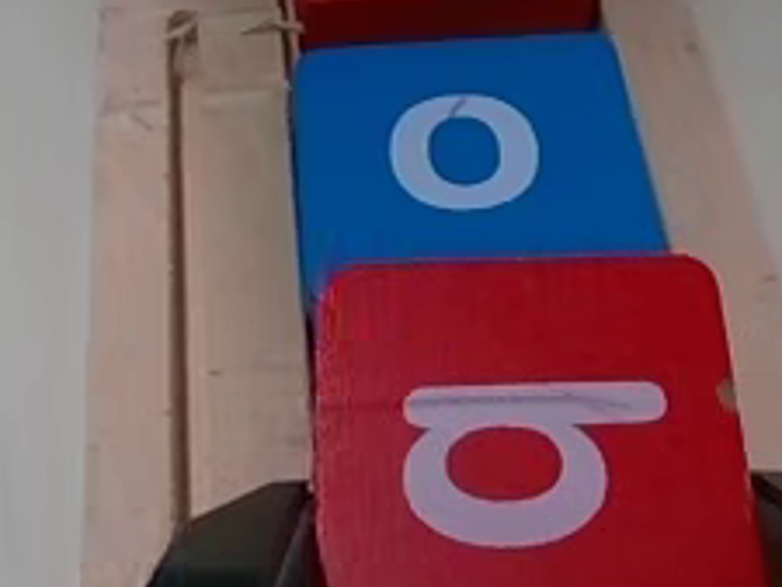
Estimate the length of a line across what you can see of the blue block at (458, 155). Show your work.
Real span ~ 3.2 cm
Edge pixels: (298, 179), (635, 129)
Span in pixels = sqrt((635 - 298)**2 + (179 - 129)**2) = 341 px
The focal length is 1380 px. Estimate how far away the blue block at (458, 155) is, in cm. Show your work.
Depth = focal length * real span / span in pixels = 1380 * 3.2 / 341 = 13.0 cm
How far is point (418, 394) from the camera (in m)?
0.099
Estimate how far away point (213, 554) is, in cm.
8.4
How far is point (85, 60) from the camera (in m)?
0.151
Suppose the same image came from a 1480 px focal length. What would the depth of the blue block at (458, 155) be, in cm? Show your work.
Depth = focal length * real span / span in pixels = 1480 * 3.2 / 341 = 13.9 cm
